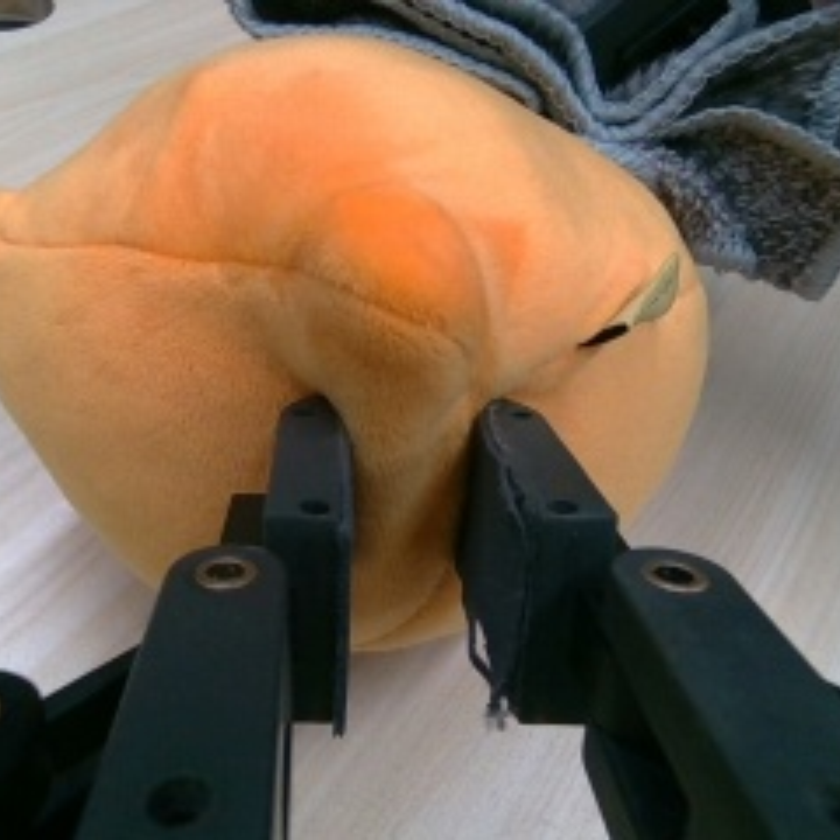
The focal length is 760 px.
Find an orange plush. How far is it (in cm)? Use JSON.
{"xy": [327, 229], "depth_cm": 8.8}
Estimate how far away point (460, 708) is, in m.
0.169
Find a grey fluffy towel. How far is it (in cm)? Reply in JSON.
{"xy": [754, 120], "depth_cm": 14.8}
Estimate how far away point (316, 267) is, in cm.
8.8
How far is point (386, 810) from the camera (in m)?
0.155
